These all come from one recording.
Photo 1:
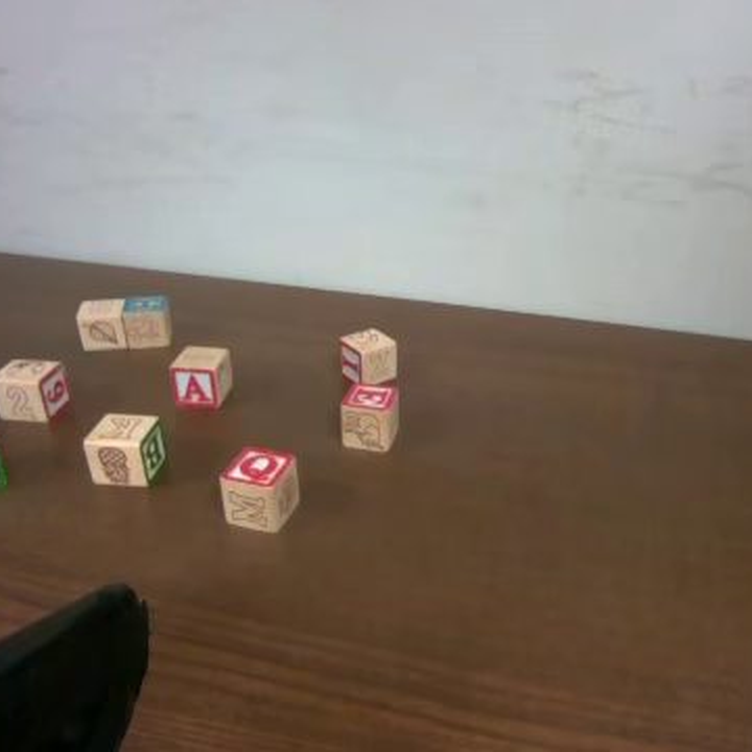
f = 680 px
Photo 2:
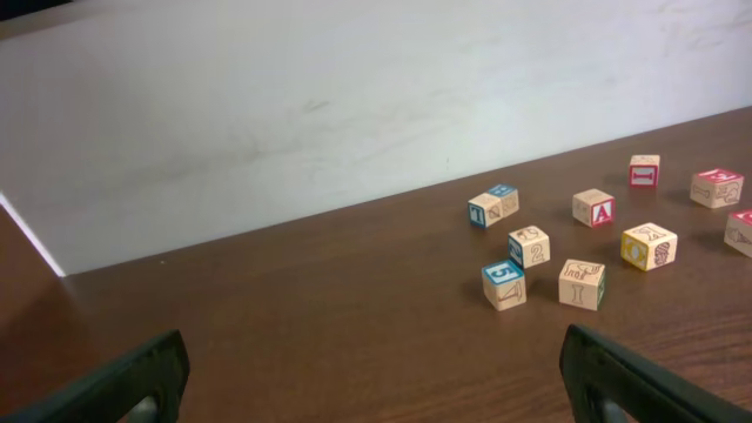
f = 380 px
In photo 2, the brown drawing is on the right.
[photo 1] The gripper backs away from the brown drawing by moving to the right.
